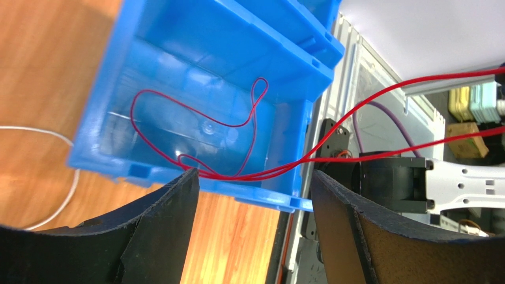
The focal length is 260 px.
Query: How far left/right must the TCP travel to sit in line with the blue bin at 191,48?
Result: 2.6 in to the left
